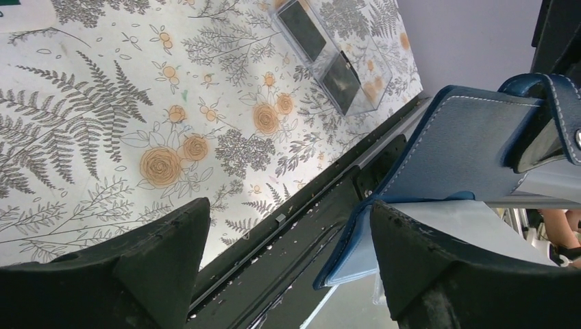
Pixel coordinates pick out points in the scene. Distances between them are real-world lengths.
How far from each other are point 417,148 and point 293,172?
290mm

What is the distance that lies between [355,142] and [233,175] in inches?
9.78

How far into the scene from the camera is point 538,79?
0.399ft

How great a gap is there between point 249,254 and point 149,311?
272 millimetres

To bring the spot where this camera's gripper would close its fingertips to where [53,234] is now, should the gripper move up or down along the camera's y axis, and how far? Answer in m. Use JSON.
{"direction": "down", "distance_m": 0.034}

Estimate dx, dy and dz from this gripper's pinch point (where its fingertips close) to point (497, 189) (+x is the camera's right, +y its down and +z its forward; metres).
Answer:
(0.123, -0.006, 0.022)

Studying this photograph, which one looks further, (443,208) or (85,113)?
(85,113)

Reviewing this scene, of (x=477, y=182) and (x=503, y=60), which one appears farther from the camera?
(x=503, y=60)

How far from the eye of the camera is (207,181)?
0.322 m

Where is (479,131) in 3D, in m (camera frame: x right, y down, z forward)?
(0.082, -0.016, 0.128)

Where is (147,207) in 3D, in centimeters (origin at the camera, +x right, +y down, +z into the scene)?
(-13.7, 3.8, 27.8)

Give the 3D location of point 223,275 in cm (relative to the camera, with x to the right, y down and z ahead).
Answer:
(-7.6, 12.0, 32.6)

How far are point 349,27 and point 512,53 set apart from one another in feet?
1.184

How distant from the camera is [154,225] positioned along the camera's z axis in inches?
4.12

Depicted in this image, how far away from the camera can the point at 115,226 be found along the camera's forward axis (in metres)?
0.259

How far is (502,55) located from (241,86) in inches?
22.87

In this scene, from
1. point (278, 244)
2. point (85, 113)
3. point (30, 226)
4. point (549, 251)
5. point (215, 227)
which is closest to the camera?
point (30, 226)

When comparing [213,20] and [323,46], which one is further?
[323,46]

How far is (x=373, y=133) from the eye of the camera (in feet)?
1.821

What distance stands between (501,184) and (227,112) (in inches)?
10.80

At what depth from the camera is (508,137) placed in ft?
0.460

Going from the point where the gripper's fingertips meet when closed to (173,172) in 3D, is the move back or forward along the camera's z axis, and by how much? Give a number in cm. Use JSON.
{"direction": "forward", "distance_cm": 14.8}

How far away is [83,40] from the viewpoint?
0.835ft

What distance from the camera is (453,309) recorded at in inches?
2.84

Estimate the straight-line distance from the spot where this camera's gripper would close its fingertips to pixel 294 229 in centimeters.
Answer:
25.7

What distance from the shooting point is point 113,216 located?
259mm

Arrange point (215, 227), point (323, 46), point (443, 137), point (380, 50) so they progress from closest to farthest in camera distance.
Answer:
point (443, 137) → point (215, 227) → point (323, 46) → point (380, 50)
